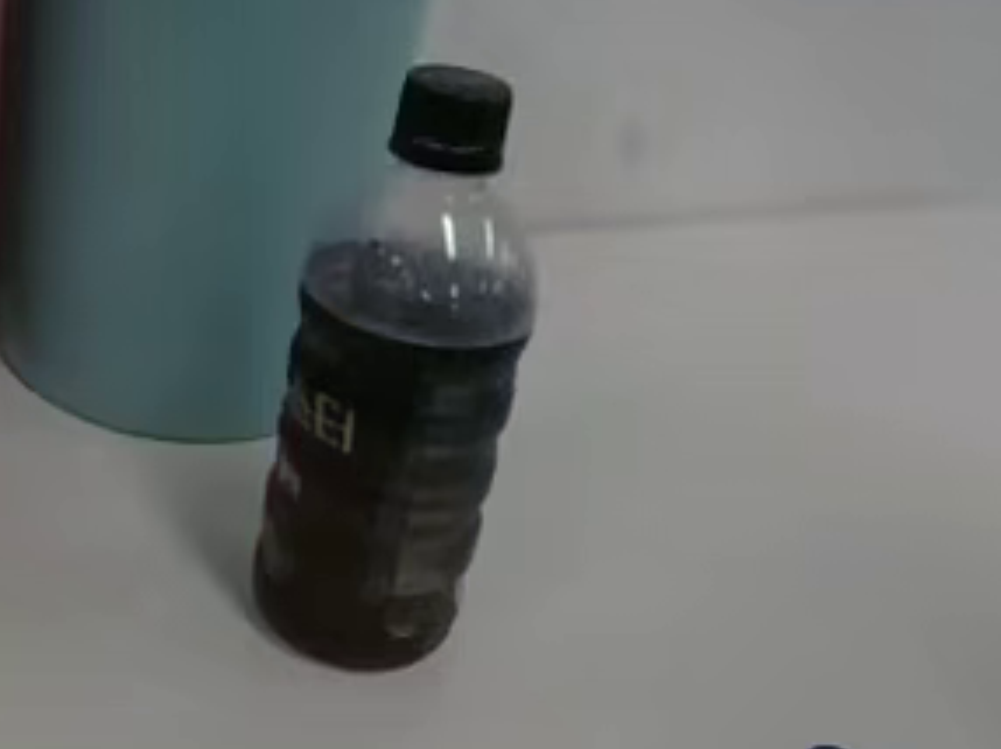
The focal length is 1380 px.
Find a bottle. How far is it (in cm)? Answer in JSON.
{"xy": [404, 362], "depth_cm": 37.9}
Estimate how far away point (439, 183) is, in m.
0.377
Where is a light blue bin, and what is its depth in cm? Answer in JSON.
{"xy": [197, 36], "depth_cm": 45.8}
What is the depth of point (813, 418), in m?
0.638
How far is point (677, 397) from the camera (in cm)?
63.6
